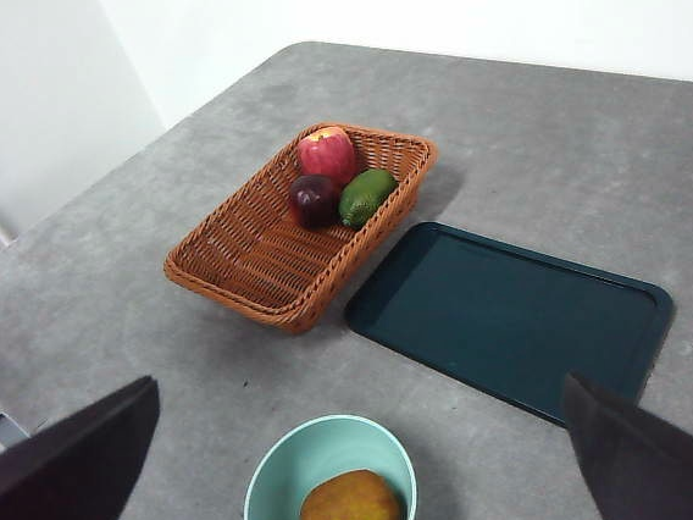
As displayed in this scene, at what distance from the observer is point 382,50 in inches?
37.74

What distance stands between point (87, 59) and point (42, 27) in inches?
4.87

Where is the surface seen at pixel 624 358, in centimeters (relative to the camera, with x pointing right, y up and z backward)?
(22.9, -8.1, -45.1)

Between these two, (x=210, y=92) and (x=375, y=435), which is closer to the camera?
(x=375, y=435)

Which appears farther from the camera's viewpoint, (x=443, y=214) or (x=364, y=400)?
(x=443, y=214)

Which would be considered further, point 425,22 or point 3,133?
point 3,133

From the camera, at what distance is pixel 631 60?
0.73m

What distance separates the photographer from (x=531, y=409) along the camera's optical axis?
1.439ft

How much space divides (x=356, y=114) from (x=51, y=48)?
951 millimetres

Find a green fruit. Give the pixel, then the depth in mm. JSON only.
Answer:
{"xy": [365, 195], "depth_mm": 591}

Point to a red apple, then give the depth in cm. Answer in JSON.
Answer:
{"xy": [330, 154], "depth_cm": 64.1}

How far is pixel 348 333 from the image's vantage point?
1.771ft

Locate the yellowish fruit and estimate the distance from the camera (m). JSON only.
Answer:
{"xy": [350, 513], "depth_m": 0.378}

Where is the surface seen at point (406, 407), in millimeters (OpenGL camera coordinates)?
(52, -126, -471)

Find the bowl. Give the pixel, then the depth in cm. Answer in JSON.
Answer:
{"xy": [280, 481], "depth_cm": 42.1}

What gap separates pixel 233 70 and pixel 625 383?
3.600ft

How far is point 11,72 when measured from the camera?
1321 mm

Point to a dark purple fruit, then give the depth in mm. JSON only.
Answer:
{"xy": [314, 198], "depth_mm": 605}

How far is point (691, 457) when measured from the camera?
0.08 metres

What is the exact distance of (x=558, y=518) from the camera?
384mm

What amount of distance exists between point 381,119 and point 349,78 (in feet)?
0.51

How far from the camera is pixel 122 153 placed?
5.240ft
